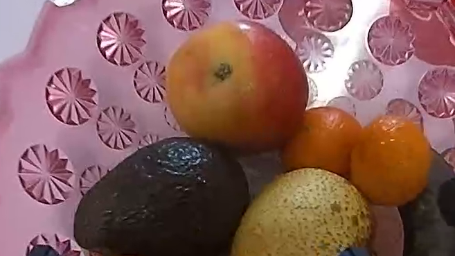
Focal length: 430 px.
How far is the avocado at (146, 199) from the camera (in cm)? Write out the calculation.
Real size ~ 7.1 cm
Opposite edges: (81, 199), (248, 199)
Size in the image = 248 - 81 = 167 px
Depth = focal length * real size / size in the image = 430 * 7.1 / 167 = 18.3 cm
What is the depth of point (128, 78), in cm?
22.9
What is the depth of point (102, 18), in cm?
21.9
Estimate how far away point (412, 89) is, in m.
0.223
